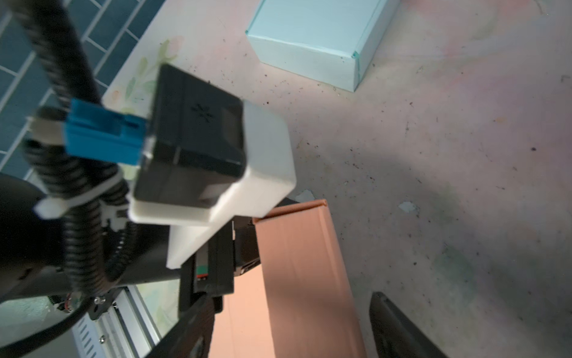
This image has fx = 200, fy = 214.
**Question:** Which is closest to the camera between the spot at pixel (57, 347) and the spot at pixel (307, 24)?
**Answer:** the spot at pixel (307, 24)

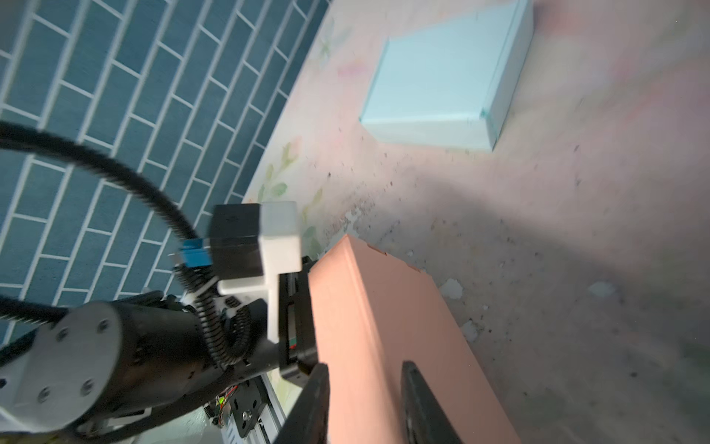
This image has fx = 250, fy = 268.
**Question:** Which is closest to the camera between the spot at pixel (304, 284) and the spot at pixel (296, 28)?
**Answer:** the spot at pixel (304, 284)

